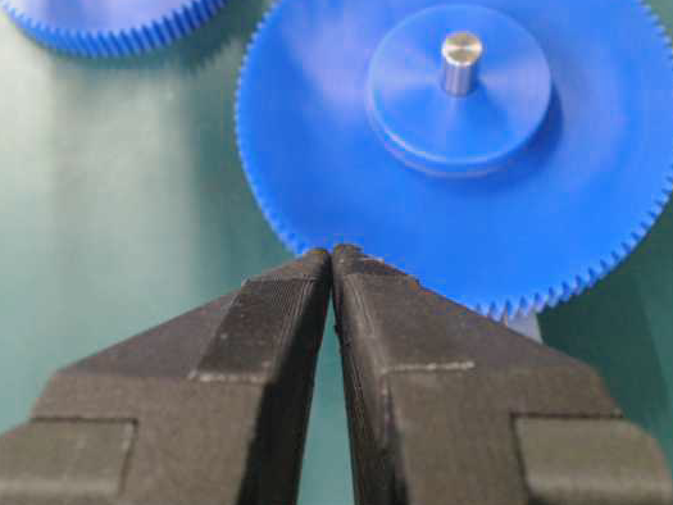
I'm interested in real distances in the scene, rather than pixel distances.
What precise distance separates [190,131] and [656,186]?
0.18 meters

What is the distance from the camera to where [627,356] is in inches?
11.48

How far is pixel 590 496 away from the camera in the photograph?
68mm

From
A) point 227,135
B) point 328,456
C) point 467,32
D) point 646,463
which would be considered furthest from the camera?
point 227,135

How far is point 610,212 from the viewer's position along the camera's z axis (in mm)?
256

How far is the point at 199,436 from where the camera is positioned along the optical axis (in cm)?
7.4

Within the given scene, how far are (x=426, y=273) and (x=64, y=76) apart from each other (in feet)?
0.62

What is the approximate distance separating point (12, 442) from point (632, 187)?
22.4 cm

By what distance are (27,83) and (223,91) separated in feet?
0.28

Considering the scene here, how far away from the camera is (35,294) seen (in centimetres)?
31.8

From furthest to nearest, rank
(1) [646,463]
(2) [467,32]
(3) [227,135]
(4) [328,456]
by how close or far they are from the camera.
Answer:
1. (3) [227,135]
2. (4) [328,456]
3. (2) [467,32]
4. (1) [646,463]

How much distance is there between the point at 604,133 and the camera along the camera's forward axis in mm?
265

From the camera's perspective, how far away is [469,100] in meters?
0.26

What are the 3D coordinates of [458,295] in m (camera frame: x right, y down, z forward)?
(0.037, 0.013, 0.253)

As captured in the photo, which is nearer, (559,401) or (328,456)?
(559,401)

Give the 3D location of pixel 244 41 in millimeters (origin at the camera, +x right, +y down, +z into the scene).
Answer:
(-39, -89, 350)

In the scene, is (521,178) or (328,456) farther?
(328,456)

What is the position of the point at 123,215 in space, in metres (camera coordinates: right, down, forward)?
(-0.083, -0.014, 0.327)

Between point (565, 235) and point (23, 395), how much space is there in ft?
0.65

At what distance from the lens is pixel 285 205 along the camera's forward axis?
0.872 feet

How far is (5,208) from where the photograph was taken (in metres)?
0.33
